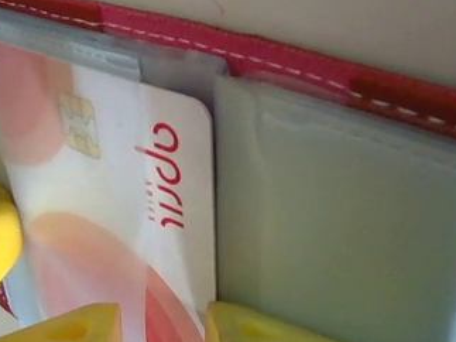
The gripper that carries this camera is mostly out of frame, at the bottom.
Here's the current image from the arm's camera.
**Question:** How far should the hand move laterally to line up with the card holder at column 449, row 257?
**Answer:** In the left-right direction, the card holder at column 449, row 257 is displaced from the claw by 3.3 cm to the right.

